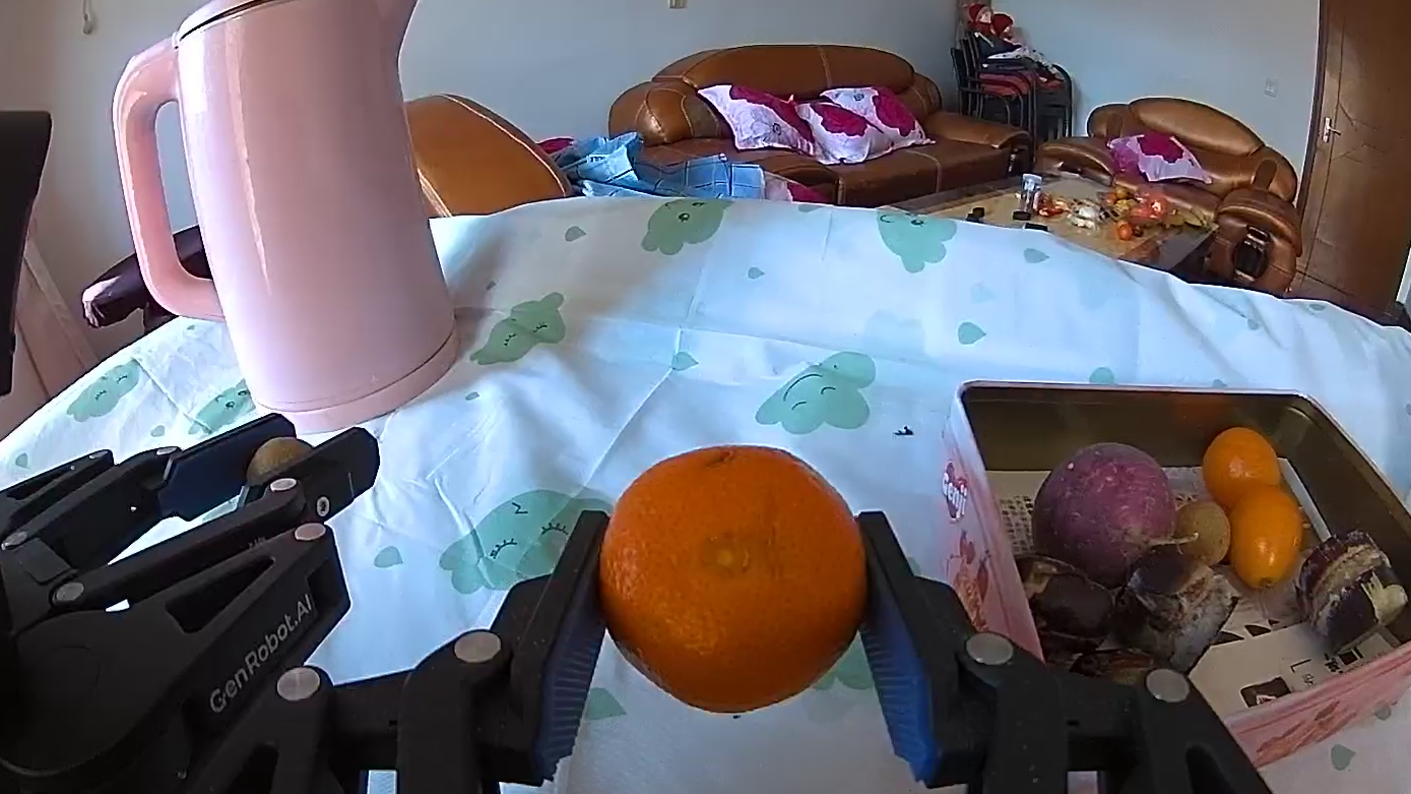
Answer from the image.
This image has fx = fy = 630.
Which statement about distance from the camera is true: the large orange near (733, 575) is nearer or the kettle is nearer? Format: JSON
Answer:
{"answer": "the large orange is nearer"}
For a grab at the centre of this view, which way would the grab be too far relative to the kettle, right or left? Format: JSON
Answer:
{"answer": "right"}
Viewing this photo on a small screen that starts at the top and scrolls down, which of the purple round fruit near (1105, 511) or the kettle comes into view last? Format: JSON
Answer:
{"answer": "the purple round fruit"}
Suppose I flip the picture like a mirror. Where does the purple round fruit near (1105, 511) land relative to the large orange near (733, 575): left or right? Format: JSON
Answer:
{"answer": "left"}
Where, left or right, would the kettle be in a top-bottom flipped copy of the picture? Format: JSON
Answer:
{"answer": "left"}
